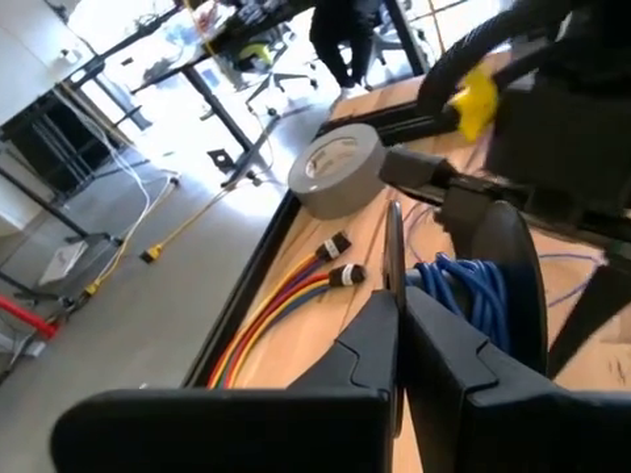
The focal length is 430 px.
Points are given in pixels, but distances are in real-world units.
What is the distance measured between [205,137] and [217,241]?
1.79m

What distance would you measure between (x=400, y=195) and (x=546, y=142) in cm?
36.9

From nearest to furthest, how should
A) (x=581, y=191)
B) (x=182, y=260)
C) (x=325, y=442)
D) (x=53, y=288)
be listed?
1. (x=325, y=442)
2. (x=581, y=191)
3. (x=182, y=260)
4. (x=53, y=288)

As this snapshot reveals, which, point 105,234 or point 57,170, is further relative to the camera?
point 57,170

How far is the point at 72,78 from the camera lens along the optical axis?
3853mm

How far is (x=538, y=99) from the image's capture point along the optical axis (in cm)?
14.8

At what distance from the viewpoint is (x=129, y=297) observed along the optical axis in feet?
8.34

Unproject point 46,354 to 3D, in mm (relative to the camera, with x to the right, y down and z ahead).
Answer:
(-1550, 684, 2590)

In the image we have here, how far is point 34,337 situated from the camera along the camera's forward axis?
2754mm

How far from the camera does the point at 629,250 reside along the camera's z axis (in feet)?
0.55

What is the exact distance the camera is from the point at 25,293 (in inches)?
117.64

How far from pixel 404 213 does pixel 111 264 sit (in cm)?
292.4

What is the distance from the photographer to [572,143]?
144mm

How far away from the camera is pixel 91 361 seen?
7.370 feet

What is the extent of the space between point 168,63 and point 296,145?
89.5cm

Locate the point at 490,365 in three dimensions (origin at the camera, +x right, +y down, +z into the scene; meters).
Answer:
(0.027, 0.020, 0.063)

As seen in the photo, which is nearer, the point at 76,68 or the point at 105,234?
the point at 105,234

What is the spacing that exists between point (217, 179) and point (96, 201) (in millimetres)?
1667

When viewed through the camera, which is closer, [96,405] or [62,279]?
[96,405]

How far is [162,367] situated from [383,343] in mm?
2021

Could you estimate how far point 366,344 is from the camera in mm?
72

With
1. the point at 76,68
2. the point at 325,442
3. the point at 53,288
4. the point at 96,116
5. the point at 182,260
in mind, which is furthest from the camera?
the point at 96,116

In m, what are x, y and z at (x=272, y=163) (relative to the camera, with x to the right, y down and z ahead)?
(-0.276, -0.486, 2.882)
